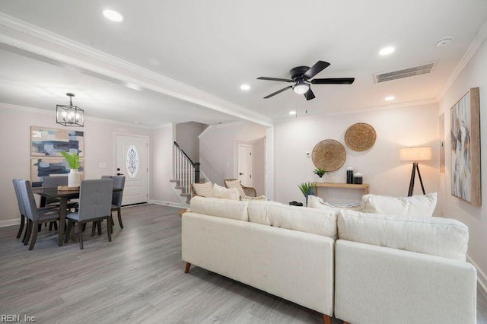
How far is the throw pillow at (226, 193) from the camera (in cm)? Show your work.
Opposite edges: (213, 189), (240, 195)
True size ≈ 36.9 cm
Size in the image = √((240 − 213)² + (195 − 189)²) = 28 px
Focal length ≈ 220 px
Distance from the camera = focal length × true size ÷ size in the image = 220 × 36.9 ÷ 28 = 289.9 cm
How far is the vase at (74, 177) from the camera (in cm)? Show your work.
Opposite edges: (74, 168), (74, 187)
True size ≈ 33.6 cm
Size in the image = 187 − 168 = 19 px
Distance from the camera = focal length × true size ÷ size in the image = 220 × 33.6 ÷ 19 = 389.1 cm
